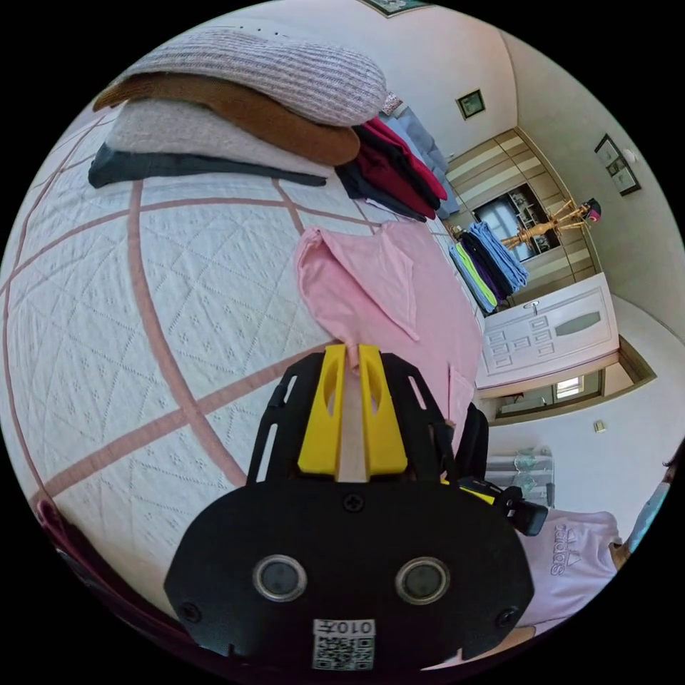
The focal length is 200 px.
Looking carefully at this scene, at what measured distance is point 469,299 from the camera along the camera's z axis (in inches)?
32.11

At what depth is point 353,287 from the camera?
260 mm

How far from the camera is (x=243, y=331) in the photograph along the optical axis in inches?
6.46

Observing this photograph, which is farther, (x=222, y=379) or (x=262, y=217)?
(x=262, y=217)

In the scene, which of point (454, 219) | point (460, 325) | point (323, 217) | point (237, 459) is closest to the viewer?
point (237, 459)

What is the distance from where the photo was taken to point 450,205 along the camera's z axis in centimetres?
278.2

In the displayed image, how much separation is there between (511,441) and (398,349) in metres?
1.89

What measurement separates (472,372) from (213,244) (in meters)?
0.66

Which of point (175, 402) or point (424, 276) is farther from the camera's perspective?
point (424, 276)

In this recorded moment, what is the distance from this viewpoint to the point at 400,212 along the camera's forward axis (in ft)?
1.60

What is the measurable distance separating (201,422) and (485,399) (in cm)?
376.0

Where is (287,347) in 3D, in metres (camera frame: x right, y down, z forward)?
(-0.054, -0.003, 0.188)

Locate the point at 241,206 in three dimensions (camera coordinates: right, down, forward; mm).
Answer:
(-125, -174, 187)

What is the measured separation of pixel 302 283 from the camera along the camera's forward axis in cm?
20.5

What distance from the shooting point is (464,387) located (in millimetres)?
438

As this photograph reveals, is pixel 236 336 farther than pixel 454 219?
No

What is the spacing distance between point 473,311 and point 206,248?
38.34 inches

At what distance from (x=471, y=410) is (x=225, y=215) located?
0.77 meters

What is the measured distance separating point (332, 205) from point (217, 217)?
0.727 ft

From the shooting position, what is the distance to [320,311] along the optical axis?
8.61 inches

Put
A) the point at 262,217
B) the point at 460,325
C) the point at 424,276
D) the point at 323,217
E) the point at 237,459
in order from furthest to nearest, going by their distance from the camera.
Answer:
1. the point at 460,325
2. the point at 424,276
3. the point at 323,217
4. the point at 262,217
5. the point at 237,459

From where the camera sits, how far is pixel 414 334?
0.32m

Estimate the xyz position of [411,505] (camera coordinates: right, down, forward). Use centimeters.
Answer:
(1.9, 4.4, 4.5)
